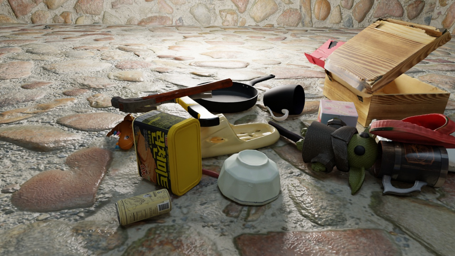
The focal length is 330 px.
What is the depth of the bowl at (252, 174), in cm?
58.8
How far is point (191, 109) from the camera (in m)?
0.753
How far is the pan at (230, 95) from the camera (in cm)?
104.6
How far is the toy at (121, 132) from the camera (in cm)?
74.0
